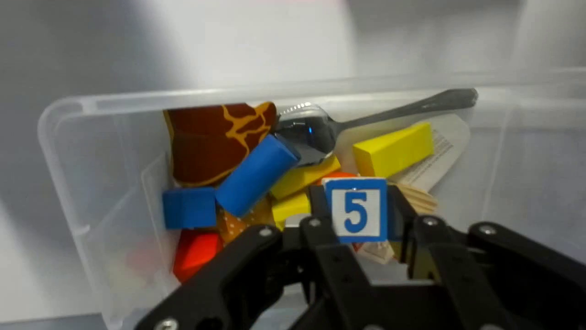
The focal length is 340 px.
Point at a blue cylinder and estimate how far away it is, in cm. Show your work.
Position in the image: (271, 159)
Edges: (223, 207), (285, 146)
Size in the image = sqrt((285 - 223)^2 + (207 - 146)^2) = 87 px
Physical size: about 6.0 cm
Depth = focal length * physical size / size in the image = 340 * 6.0 / 87 = 23.4 cm
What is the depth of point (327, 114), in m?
0.252
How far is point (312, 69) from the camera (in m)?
0.256
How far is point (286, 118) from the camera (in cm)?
24.9
